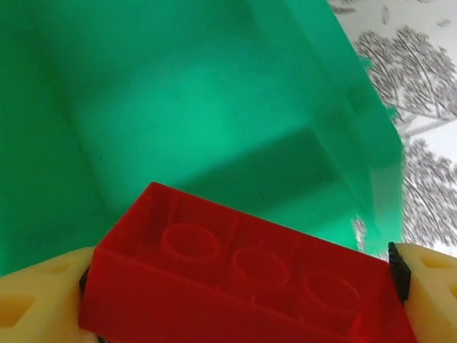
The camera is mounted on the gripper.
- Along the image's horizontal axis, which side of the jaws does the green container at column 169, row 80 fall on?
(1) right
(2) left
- 2
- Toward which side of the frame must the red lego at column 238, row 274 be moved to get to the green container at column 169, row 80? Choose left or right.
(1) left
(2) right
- 1
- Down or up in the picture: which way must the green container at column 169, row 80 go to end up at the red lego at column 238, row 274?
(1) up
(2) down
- 2
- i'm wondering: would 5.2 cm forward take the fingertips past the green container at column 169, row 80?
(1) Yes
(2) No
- 2
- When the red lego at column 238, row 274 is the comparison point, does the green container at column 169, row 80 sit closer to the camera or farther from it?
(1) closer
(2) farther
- 2
